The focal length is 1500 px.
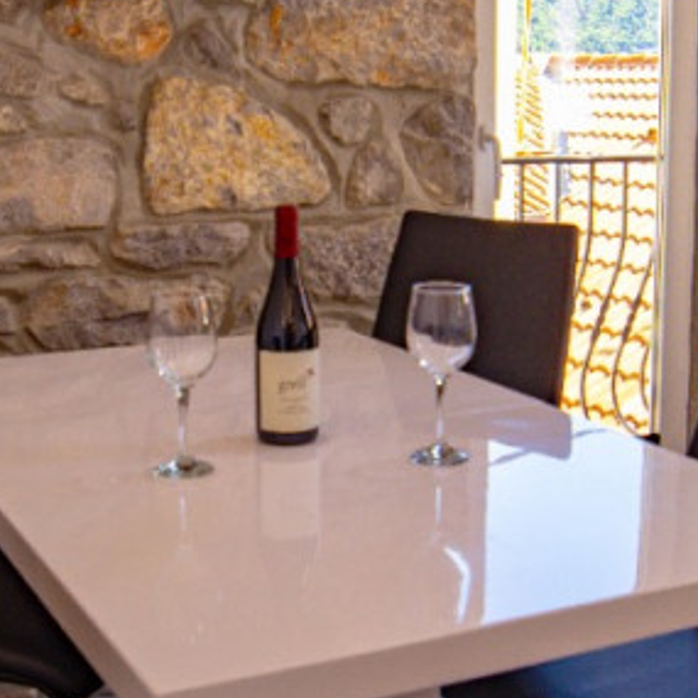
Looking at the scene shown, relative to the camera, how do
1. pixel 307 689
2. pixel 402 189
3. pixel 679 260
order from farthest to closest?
pixel 679 260
pixel 402 189
pixel 307 689

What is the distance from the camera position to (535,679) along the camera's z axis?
1866 mm

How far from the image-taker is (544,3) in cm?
378

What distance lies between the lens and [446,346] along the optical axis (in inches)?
69.3

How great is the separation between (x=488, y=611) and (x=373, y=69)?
6.08 ft

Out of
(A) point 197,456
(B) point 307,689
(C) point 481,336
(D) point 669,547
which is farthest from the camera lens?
(C) point 481,336

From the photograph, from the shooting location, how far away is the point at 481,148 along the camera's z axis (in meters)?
3.64

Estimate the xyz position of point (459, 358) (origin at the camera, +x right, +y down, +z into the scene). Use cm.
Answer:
(13, 1, 178)

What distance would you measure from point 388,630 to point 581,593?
197mm

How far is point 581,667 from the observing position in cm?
189

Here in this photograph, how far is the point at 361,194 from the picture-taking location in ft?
9.87

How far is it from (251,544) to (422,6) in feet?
5.87

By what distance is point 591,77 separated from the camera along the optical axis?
12.8 ft

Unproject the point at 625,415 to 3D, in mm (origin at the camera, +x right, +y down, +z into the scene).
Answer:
(802, 191, 4325)

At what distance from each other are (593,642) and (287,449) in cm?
57

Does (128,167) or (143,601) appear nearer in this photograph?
(143,601)

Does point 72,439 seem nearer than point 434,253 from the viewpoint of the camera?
Yes

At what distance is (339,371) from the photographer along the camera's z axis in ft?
7.41

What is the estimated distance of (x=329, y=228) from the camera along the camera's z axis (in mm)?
2988

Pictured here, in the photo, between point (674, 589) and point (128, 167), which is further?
point (128, 167)

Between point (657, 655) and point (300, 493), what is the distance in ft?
1.90

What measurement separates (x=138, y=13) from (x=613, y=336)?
207 cm

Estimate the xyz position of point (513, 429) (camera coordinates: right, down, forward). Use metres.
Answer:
(0.21, 0.10, 1.92)
